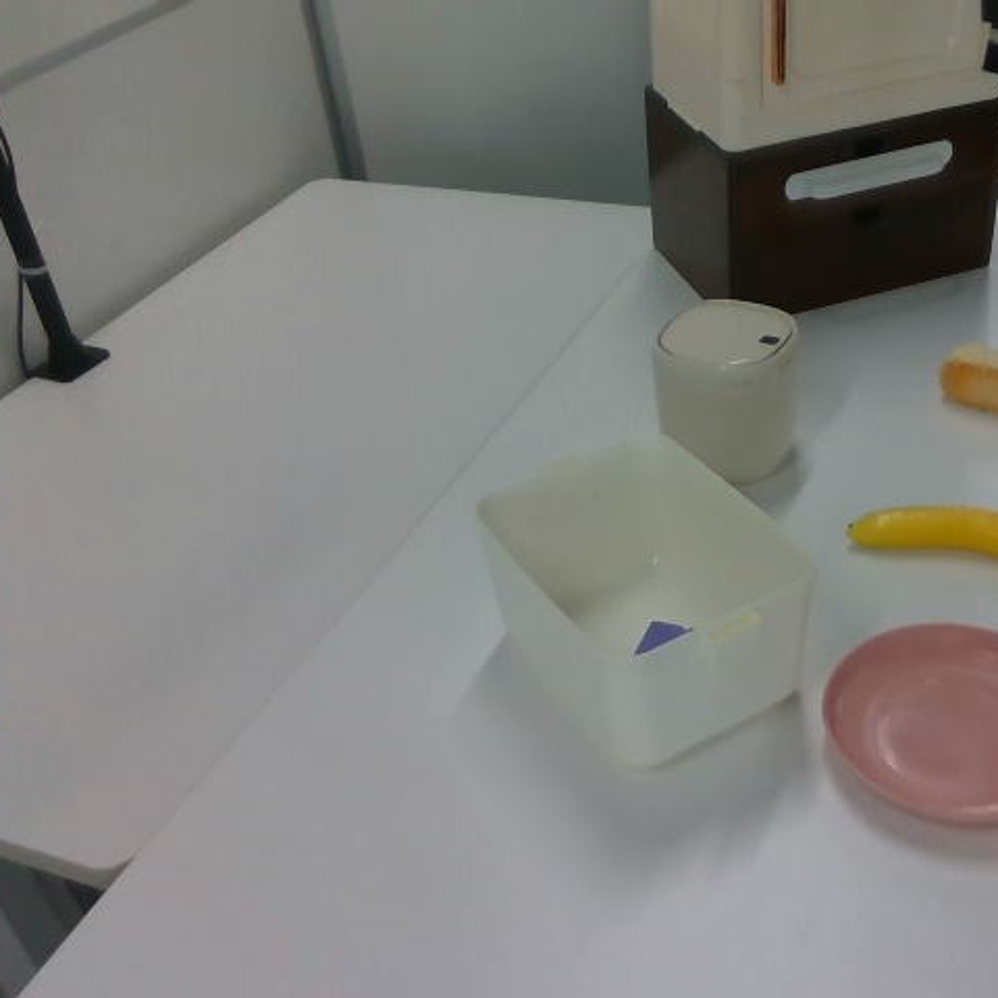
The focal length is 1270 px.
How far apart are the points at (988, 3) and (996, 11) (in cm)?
1.9
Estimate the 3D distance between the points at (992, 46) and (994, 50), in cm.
0.4
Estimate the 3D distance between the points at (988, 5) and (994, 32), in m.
0.04
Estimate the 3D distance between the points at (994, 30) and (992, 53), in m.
0.02
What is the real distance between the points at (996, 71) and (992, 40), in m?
0.03
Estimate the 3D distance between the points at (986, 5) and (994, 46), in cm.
4.8
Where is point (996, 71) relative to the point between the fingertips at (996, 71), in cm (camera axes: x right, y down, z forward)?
-0.2, 0.2, -0.7
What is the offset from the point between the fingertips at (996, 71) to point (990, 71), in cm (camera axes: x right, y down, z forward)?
-0.6, 0.1, -0.4
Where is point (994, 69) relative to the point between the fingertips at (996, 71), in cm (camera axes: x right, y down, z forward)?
-0.4, 0.1, -0.7
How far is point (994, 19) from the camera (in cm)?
99.7
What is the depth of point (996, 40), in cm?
102.2
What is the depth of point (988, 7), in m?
0.98
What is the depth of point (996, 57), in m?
1.03
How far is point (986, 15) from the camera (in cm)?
99.4
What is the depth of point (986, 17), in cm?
99.7
